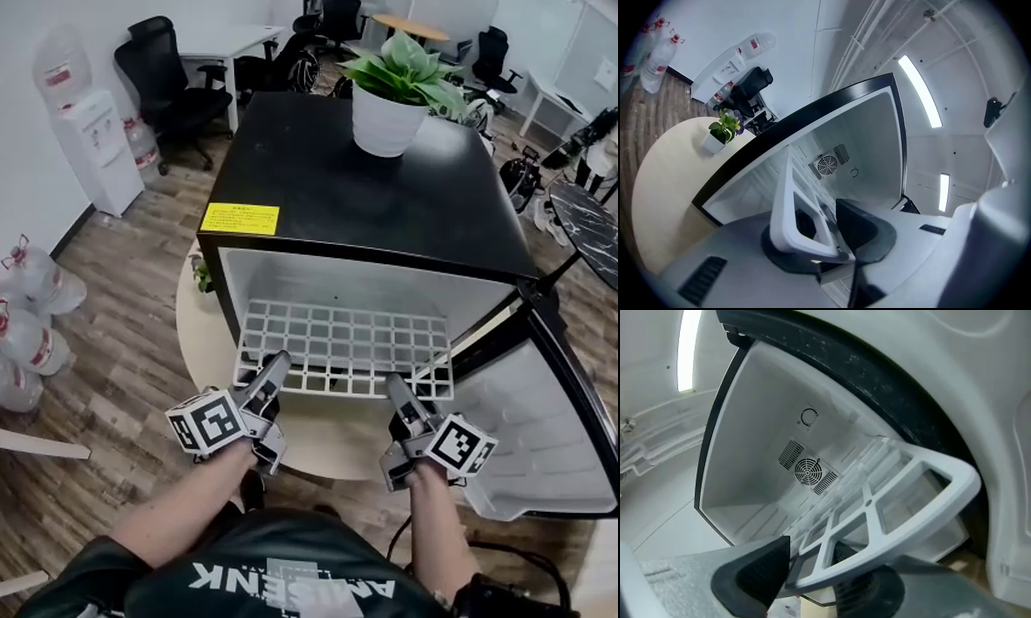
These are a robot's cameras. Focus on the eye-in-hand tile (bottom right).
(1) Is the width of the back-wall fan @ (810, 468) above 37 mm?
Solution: yes
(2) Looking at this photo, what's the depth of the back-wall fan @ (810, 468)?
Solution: 371 mm
